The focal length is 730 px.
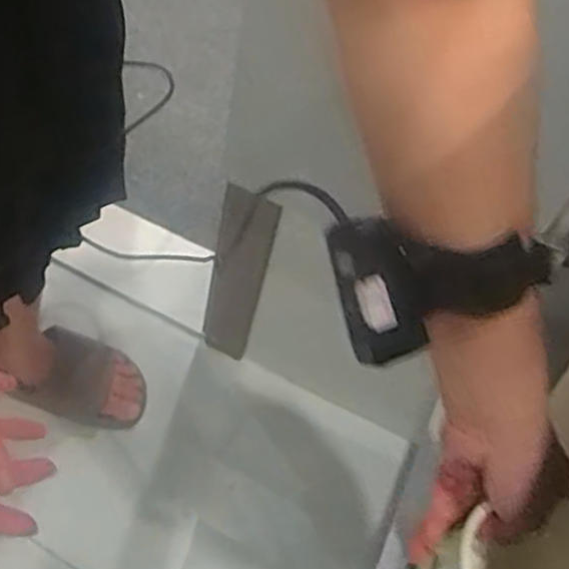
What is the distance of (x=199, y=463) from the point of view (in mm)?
952

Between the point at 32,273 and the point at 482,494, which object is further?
the point at 32,273

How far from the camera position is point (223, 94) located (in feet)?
4.598

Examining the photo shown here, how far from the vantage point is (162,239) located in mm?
1117

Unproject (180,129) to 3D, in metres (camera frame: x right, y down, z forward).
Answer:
(-0.193, -0.286, 1.309)

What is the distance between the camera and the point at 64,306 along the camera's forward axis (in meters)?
0.982

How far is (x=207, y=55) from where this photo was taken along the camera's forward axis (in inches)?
56.49

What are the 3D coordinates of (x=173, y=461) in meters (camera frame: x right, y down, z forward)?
(-0.145, 0.225, 0.945)

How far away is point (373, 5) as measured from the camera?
303mm

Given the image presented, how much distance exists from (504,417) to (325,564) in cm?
58.5

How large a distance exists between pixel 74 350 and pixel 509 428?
667 mm

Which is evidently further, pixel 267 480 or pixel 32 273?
pixel 267 480

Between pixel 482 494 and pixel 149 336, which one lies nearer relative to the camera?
pixel 482 494

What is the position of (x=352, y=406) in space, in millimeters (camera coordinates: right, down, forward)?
(86, 161, 1020)

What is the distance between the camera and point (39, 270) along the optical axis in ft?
2.487

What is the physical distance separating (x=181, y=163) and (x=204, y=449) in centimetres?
52.8

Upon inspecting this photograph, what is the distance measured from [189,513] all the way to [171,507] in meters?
0.023

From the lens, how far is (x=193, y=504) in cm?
92.3

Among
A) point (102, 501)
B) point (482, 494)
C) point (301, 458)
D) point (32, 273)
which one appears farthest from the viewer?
point (301, 458)

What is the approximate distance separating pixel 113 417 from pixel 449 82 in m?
0.714

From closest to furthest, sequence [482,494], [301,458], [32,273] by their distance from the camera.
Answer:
[482,494]
[32,273]
[301,458]

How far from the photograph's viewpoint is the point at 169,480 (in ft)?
3.059

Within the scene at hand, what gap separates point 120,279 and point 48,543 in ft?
1.179
